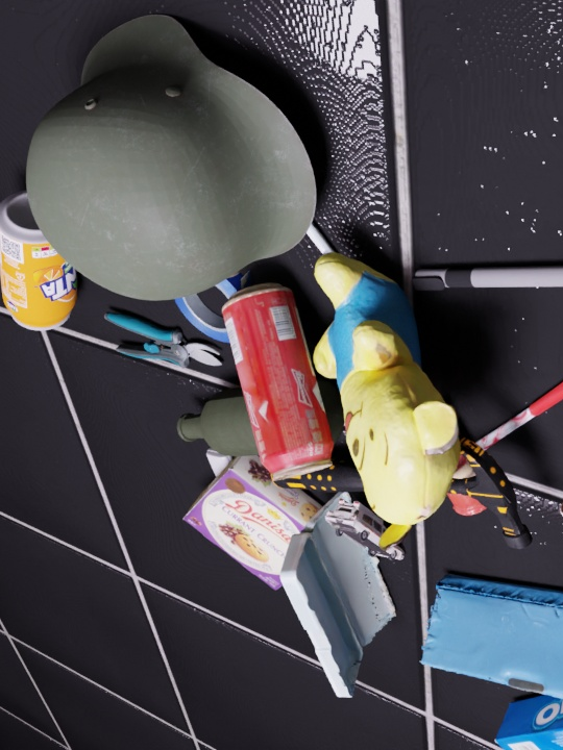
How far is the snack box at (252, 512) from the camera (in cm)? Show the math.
Opposite edges: (207, 452), (308, 523)
Actual span ~ 14.2 cm
Apparent span = sqrt((308 - 207)**2 + (523 - 452)**2) = 123 px
Focal length ~ 960 px
Distance = focal length * actual span / apparent span = 960 * 14.2 / 123 = 110.8 cm
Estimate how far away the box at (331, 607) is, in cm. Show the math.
Opposite edges: (340, 493), (350, 697)
Actual span ~ 22.1 cm
Apparent span = sqrt((350 - 340)**2 + (697 - 493)**2) = 204 px
Distance = focal length * actual span / apparent span = 960 * 22.1 / 204 = 104.0 cm
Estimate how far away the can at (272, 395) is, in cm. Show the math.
Opposite edges: (253, 286), (303, 474)
Actual span ~ 17.4 cm
Apparent span = sqrt((303 - 253)**2 + (474 - 286)**2) = 195 px
Distance = focal length * actual span / apparent span = 960 * 17.4 / 195 = 85.7 cm
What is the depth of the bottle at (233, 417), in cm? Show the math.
Opposite edges: (179, 436), (341, 406)
Actual span ~ 16.9 cm
Apparent span = sqrt((341 - 179)**2 + (436 - 406)**2) = 165 px
Distance = focal length * actual span / apparent span = 960 * 16.9 / 165 = 98.3 cm
